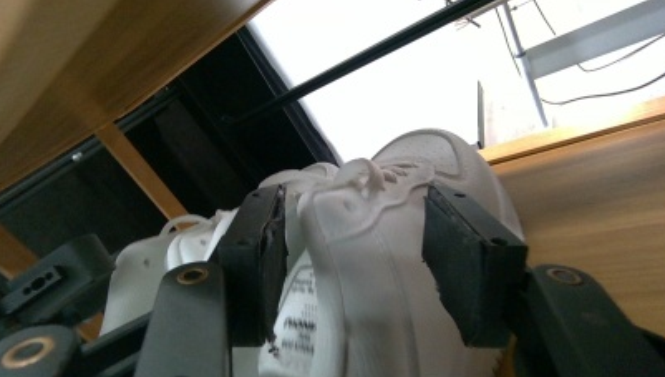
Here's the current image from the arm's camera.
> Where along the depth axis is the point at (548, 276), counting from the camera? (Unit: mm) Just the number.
67
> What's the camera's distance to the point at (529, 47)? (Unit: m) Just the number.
1.521
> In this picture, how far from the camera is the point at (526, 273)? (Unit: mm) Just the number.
71
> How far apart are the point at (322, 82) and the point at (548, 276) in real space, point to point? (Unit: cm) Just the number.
120.5
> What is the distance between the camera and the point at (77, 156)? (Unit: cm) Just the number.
104.5
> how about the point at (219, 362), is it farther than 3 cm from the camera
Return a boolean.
True
